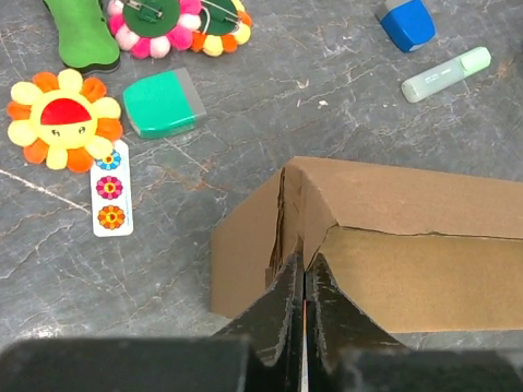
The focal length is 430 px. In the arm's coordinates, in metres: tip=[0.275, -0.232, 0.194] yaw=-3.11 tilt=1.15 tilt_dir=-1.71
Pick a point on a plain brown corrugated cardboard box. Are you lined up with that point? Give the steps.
Plain brown corrugated cardboard box: at (367, 212)
Spot straight below the gripper: (259, 279)
Offset right in the picture ≈ 0.010 m
Offset up in the picture ≈ 0.013 m
Picture right, in the arm's axes = (cos(yaw), sin(yaw)) = (cos(-3.11), sin(-3.11)) = (-1.000, -0.032)
Picture up, in the arm's axes = (-sin(yaw), cos(yaw)) = (0.032, -1.000)
Move = offset right × picture right + offset up × picture up = 0.010 × (-1.000, -0.032) + 0.013 × (0.032, -1.000) = (-0.010, -0.013) m
New position = tip + move = (0.275, -0.232) + (-0.010, -0.013) = (0.265, -0.245) m
Length of the move = √((-0.010)² + (-0.013)²) = 0.016 m
Lined up (within 0.02 m)? 0.016 < 0.02, so yes
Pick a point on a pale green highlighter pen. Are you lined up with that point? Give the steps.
Pale green highlighter pen: at (470, 62)
Spot straight below the gripper: (259, 279)
Offset right in the picture ≈ 0.237 m
Offset up in the picture ≈ 0.232 m
Picture right, in the arm's axes = (cos(yaw), sin(yaw)) = (cos(-3.11), sin(-3.11)) = (-1.000, -0.032)
Picture up, in the arm's axes = (-sin(yaw), cos(yaw)) = (0.032, -1.000)
Move = offset right × picture right + offset up × picture up = 0.237 × (-1.000, -0.032) + 0.232 × (0.032, -1.000) = (-0.230, -0.240) m
New position = tip + move = (0.275, -0.232) + (-0.230, -0.240) = (0.045, -0.472) m
Length of the move = √((-0.230)² + (-0.240)²) = 0.332 m
Lined up (within 0.02 m)? 0.332 ≥ 0.02, so no
